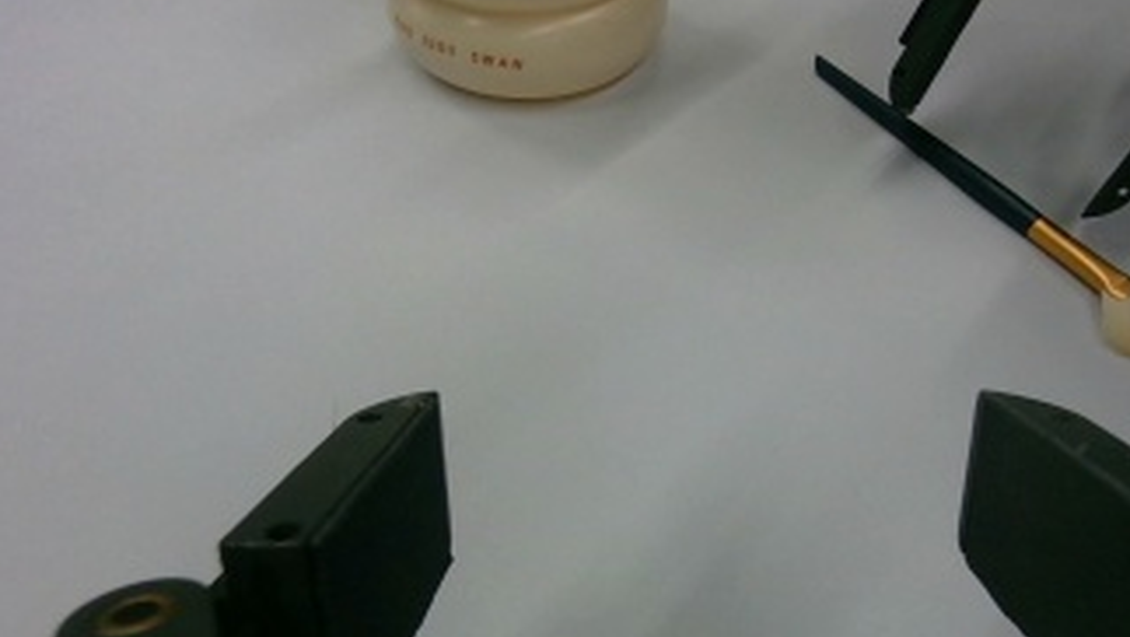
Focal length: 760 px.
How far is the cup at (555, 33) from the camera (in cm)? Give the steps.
Real size ≈ 9.1 cm
Opposite edges: (400, 33), (659, 33)
Size in pixels = 659 − 400 = 259 px
Depth = focal length × real size / size in pixels = 760 × 9.1 / 259 = 26.7 cm
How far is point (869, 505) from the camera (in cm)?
18.6
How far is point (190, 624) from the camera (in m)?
0.063
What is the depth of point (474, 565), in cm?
17.2
